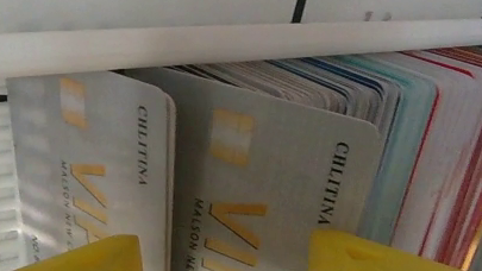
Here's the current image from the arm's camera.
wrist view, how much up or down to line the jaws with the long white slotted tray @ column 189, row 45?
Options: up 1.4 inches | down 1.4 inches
up 1.4 inches
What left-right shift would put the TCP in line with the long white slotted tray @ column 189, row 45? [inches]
Left 0.3 inches.
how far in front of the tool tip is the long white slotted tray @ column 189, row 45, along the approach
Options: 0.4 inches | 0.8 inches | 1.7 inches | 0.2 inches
0.8 inches
